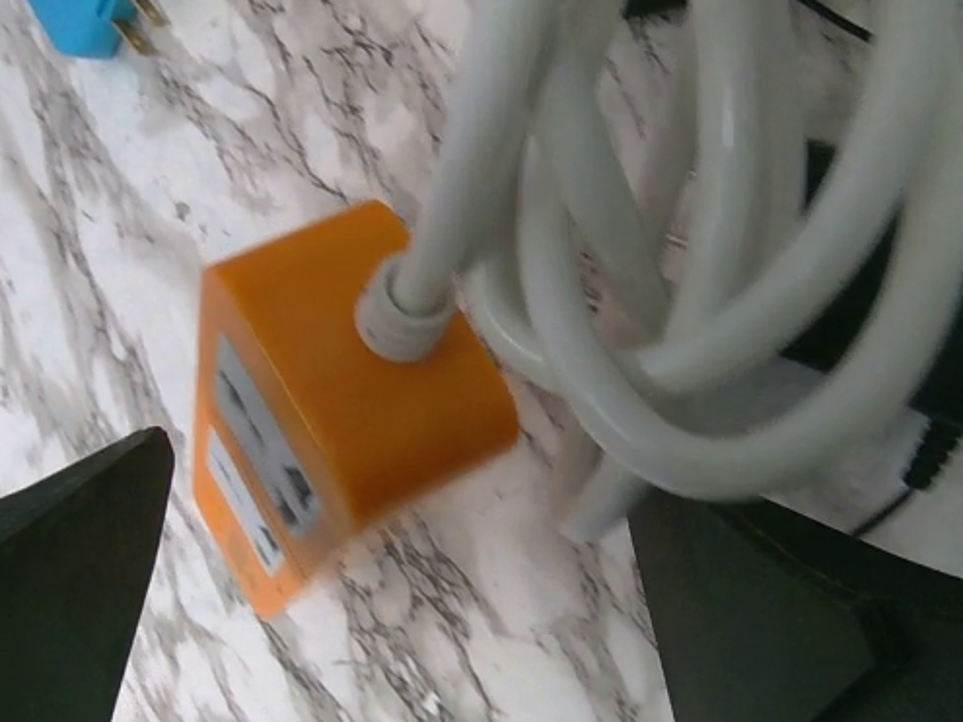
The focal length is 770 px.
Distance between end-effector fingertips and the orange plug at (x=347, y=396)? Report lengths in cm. Around 4.0 cm to the orange plug at (x=347, y=396).
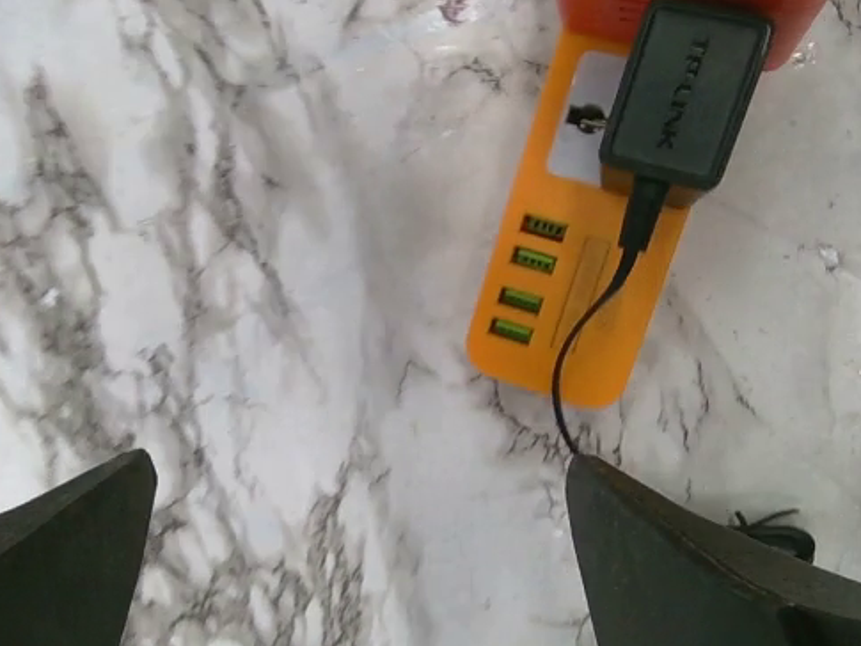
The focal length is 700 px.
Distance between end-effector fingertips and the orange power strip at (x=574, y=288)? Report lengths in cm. Around 9.1 cm to the orange power strip at (x=574, y=288).
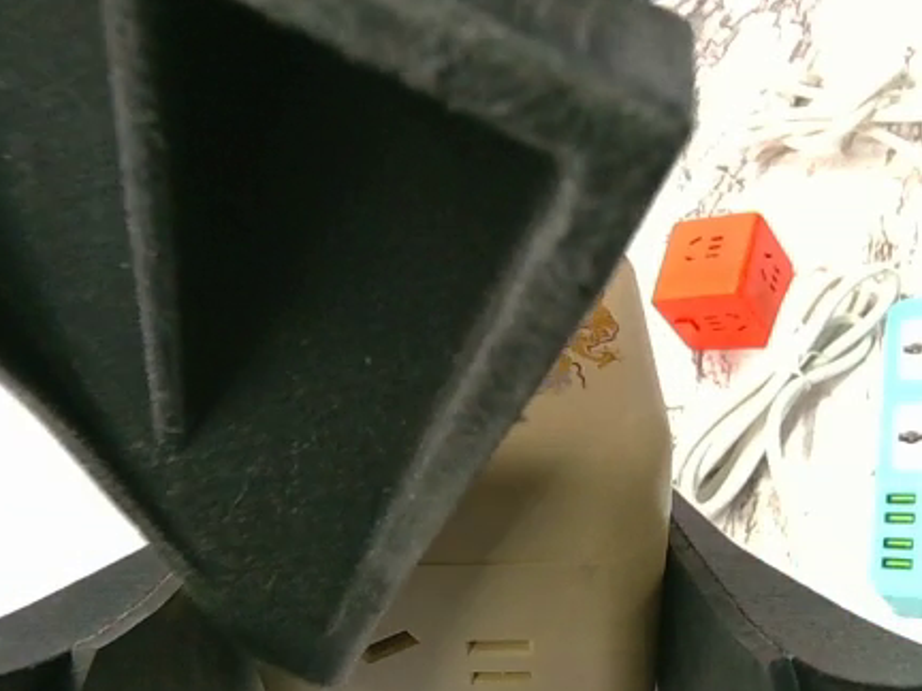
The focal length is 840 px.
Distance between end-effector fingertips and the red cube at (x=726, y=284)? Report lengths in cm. Around 36.2 cm to the red cube at (x=726, y=284).
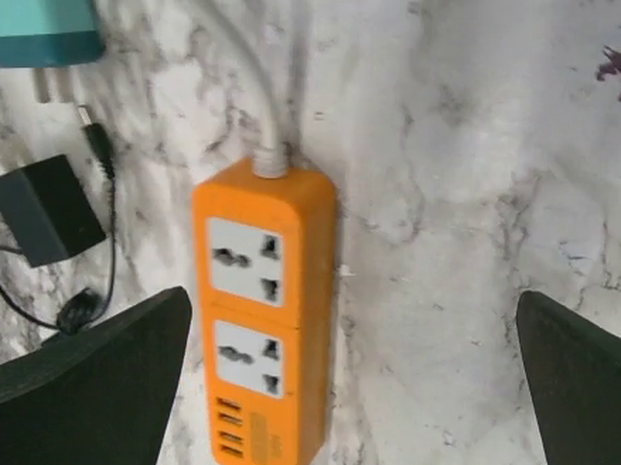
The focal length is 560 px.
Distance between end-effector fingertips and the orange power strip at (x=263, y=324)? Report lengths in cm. Around 9.3 cm to the orange power strip at (x=263, y=324).
